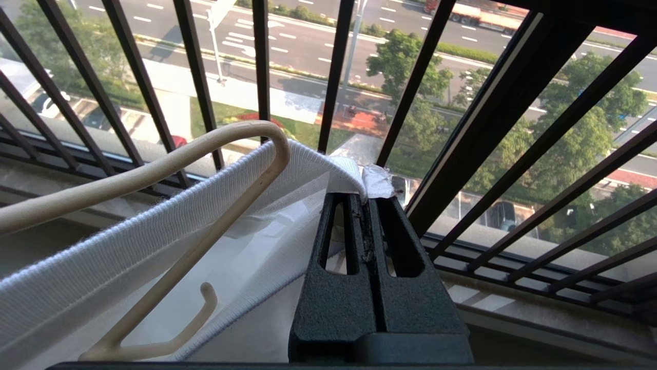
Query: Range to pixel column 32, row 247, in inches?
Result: 40.7 inches
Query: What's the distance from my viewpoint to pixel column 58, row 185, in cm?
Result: 90.4 centimeters
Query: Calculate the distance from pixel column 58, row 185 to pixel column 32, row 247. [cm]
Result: 30.0 centimeters
